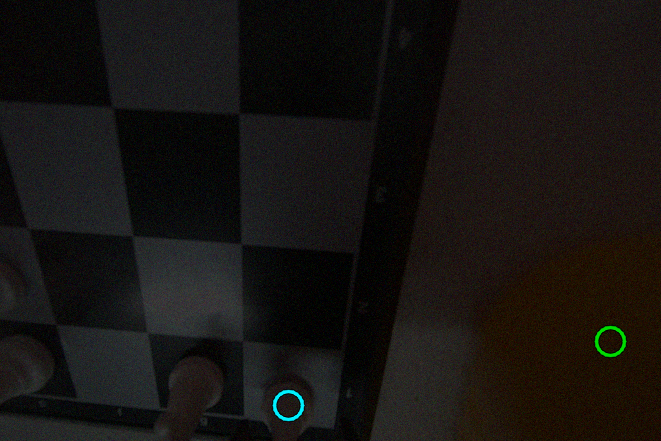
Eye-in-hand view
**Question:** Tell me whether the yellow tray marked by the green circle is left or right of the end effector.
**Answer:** right

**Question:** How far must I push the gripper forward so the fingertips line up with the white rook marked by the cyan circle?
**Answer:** approximately 0.8 centimeters

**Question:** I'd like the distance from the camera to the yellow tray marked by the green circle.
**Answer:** approximately 6.3 centimeters

